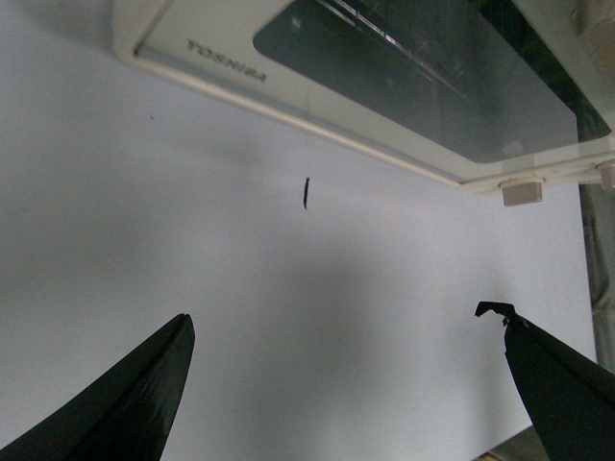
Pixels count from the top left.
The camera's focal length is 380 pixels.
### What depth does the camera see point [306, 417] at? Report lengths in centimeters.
I'd say 23.9 cm.

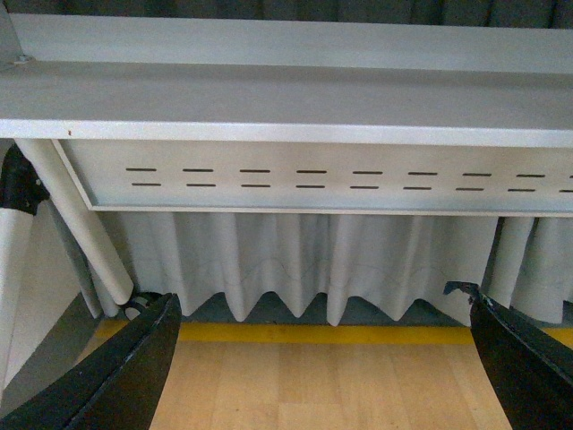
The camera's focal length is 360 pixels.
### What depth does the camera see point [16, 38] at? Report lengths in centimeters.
I'd say 52.0 cm.

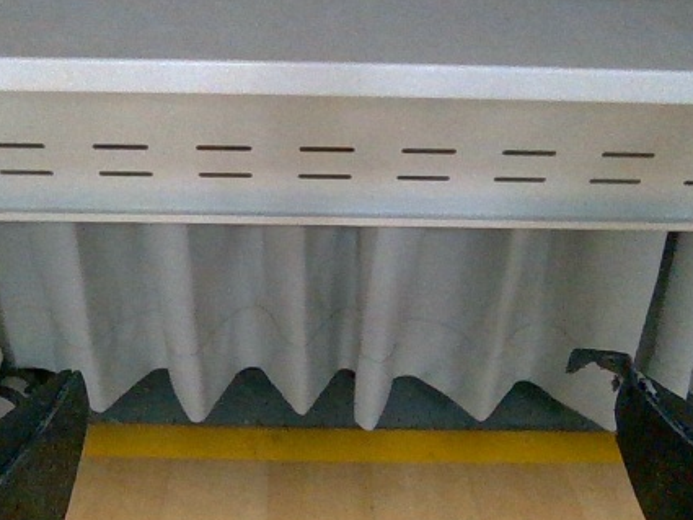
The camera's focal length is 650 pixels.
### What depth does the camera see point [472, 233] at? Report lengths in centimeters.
I'd say 75.9 cm.

